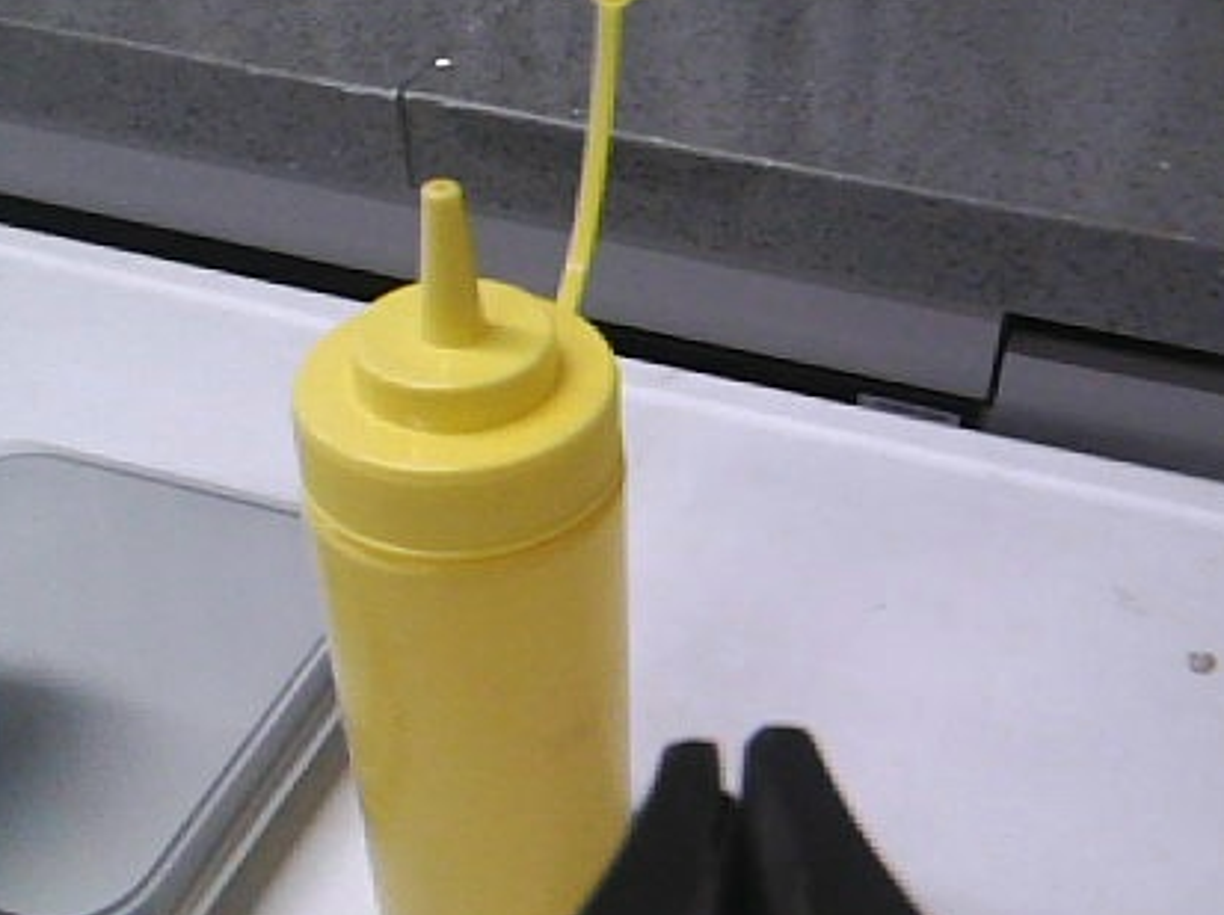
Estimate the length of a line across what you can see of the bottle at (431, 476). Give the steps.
True size ≈ 5.9 cm
Endpoints: (304, 474), (624, 481)
Size in pixels = √((624 − 304)² + (481 − 474)²) = 320 px
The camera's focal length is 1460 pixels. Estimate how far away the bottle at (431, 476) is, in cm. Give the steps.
Distance from the camera = focal length × true size / size in pixels = 1460 × 5.9 / 320 = 26.9 cm
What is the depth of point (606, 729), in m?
0.32
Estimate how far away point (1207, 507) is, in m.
0.51
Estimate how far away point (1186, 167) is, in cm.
50.0
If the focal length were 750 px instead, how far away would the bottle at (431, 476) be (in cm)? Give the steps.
Distance from the camera = focal length × true size / size in pixels = 750 × 5.9 / 320 = 13.8 cm
